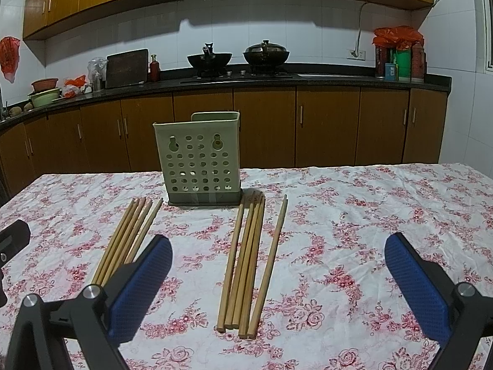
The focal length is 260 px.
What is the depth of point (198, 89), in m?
1.45
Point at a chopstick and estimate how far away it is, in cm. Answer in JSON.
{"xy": [240, 213], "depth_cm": 38.8}
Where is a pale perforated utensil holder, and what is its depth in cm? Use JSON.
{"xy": [198, 152], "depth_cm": 38.2}
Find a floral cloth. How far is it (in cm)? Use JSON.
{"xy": [340, 350], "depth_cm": 18.0}
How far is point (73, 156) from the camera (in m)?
1.49
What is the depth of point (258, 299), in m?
0.24
